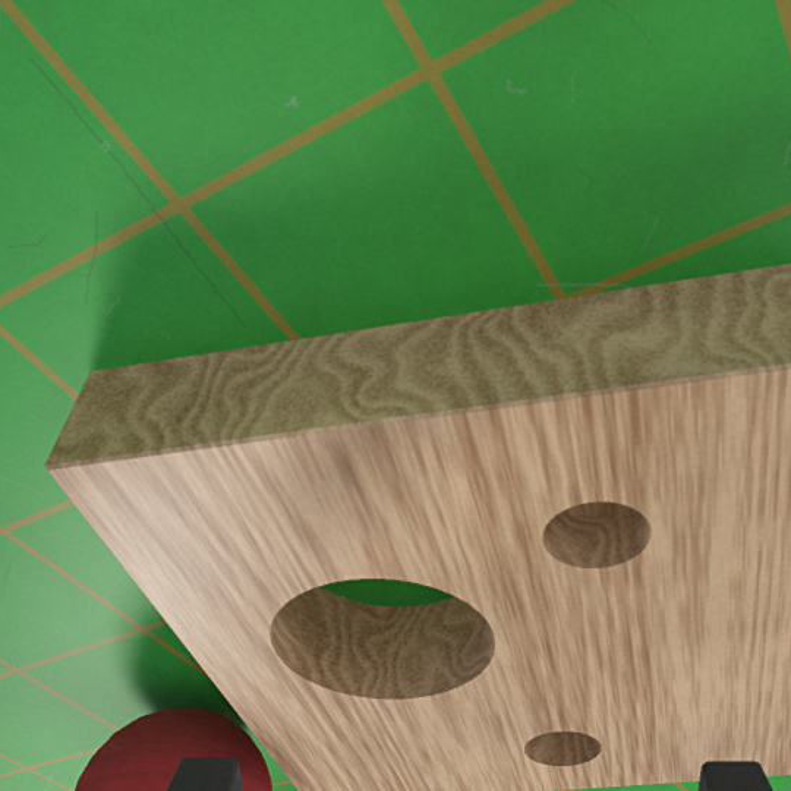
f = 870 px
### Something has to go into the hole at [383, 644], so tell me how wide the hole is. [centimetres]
approx. 3.8 cm

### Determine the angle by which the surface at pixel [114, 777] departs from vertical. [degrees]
approx. 1°

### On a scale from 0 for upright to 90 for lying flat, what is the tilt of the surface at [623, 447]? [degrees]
approx. 90°

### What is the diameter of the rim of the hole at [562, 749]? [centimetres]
approx. 1.5 cm

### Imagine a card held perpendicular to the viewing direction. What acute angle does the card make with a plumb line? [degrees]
approx. 47°

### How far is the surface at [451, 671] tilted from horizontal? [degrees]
approx. 90°

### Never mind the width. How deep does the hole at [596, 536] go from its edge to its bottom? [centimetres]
approx. 1.0 cm

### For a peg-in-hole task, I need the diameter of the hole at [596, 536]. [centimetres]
approx. 1.6 cm

